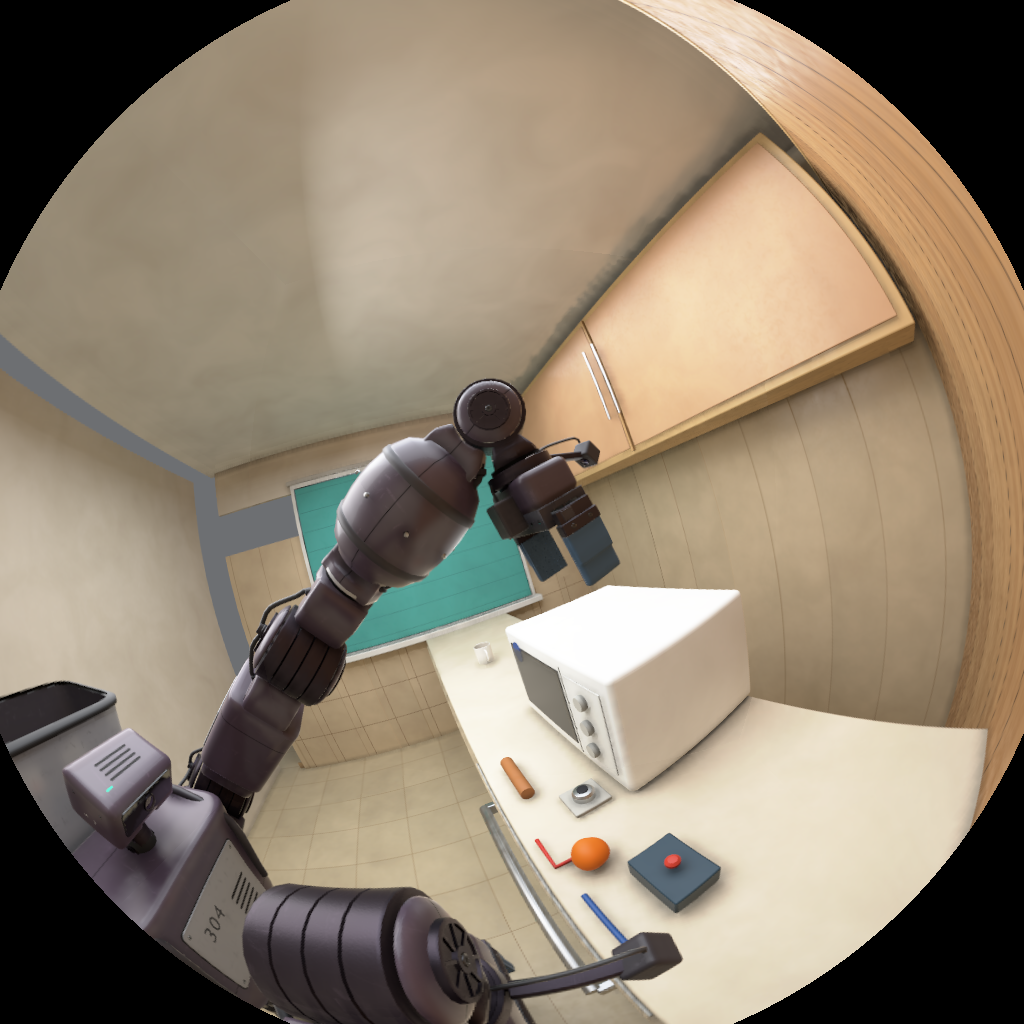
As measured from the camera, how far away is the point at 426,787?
168.4 centimetres

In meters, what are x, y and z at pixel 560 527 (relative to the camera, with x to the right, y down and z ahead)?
(0.041, 0.013, 0.279)

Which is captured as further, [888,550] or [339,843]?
[339,843]

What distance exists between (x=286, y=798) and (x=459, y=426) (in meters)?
3.047

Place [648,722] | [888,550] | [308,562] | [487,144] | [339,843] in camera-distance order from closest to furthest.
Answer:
[648,722]
[487,144]
[888,550]
[339,843]
[308,562]

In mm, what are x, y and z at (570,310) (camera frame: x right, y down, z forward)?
(352, -1212, 1753)

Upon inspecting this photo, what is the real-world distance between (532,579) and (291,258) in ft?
9.043

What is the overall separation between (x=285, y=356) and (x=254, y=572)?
5.773ft

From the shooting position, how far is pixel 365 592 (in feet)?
1.028

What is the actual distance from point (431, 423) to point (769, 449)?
8.217 feet

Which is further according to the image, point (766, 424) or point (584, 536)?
point (766, 424)

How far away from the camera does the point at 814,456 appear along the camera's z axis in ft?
3.335

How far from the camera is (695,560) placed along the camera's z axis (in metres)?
1.836

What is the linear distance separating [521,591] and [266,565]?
2.141 m

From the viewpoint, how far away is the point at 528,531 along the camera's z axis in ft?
1.076

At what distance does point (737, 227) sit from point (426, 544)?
1.443 meters

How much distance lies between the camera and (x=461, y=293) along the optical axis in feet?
4.523

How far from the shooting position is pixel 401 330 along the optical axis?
1.519m

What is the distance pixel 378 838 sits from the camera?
1.172 metres

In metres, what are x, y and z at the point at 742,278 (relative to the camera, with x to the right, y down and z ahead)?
(0.829, -0.840, 0.799)

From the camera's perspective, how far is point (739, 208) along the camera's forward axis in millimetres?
648

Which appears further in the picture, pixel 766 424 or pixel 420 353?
pixel 420 353

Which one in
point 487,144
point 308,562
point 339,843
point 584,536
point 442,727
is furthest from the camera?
point 442,727
